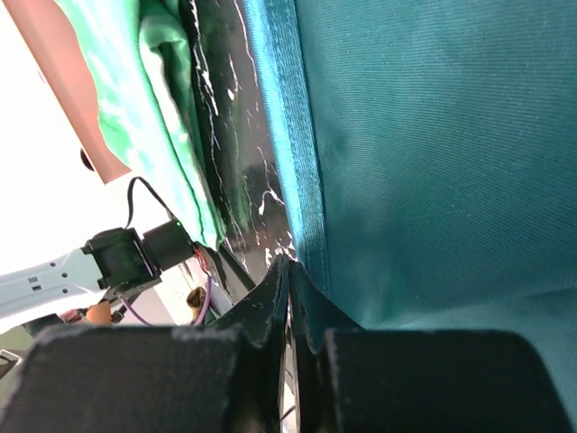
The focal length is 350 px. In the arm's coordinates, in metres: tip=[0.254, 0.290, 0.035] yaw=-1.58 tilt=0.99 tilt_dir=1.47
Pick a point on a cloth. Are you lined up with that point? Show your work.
Cloth: pixel (132, 41)
Spot straight below the gripper: (322, 247)
Error right in the picture: about -0.137 m
Error up in the picture: about 0.055 m
Picture right, in the arm's axes = (cos(yaw), sin(yaw)) = (cos(-1.58), sin(-1.58)) = (-0.009, -1.000)
Picture up, in the arm's axes = (-sin(yaw), cos(yaw)) = (1.000, -0.009)
Move = error right * picture right + error up * picture up = -0.137 * (-0.009, -1.000) + 0.055 * (1.000, -0.009) = (0.056, 0.137) m
Goal = tip + move = (0.254, 0.290) + (0.056, 0.137) = (0.310, 0.427) m
Length of the move = sqrt(0.056^2 + 0.137^2) = 0.148 m
Lined up (within 0.02 m)? 0.148 >= 0.02, so no
